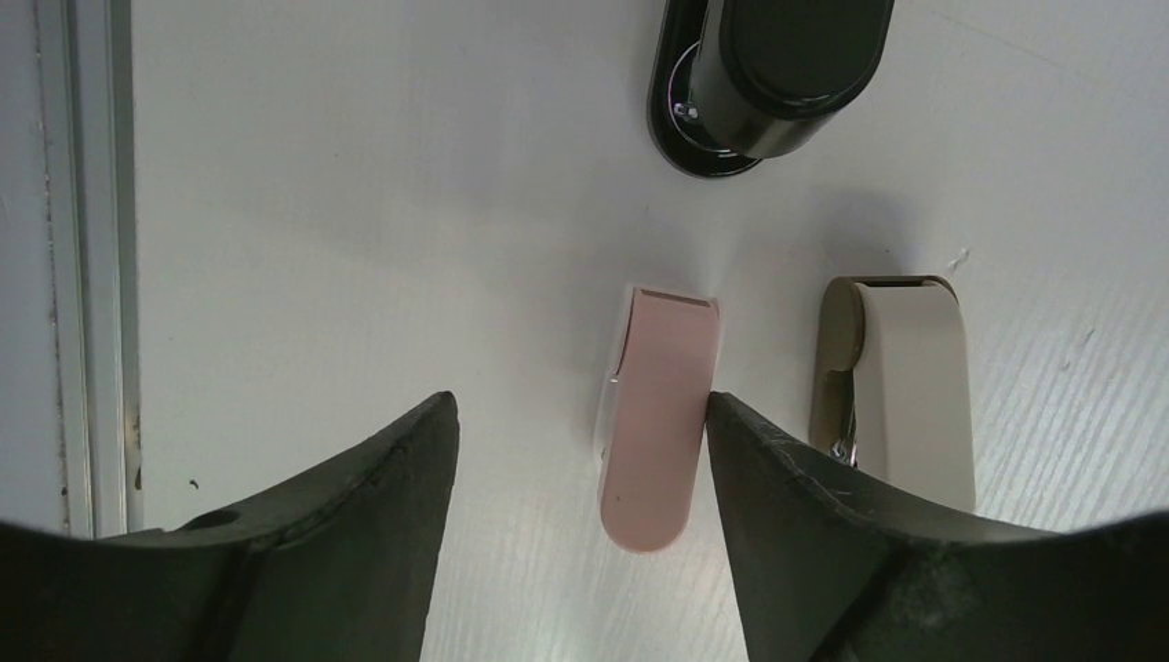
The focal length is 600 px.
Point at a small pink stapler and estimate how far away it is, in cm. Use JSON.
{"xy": [651, 419], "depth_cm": 14.8}
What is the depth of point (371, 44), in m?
0.159
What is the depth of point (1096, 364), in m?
0.177
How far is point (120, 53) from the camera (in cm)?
17.0
